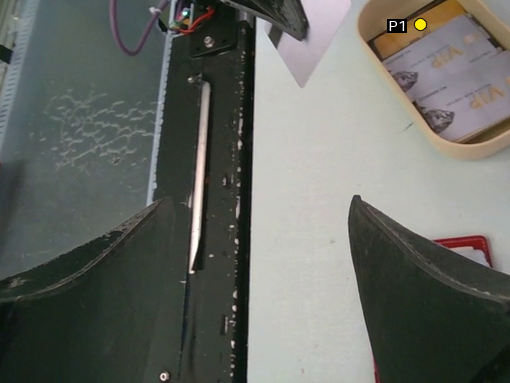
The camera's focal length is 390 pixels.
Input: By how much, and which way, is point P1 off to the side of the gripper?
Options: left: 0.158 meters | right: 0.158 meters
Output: right: 0.158 meters
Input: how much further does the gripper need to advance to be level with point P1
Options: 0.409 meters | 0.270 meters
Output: 0.270 meters
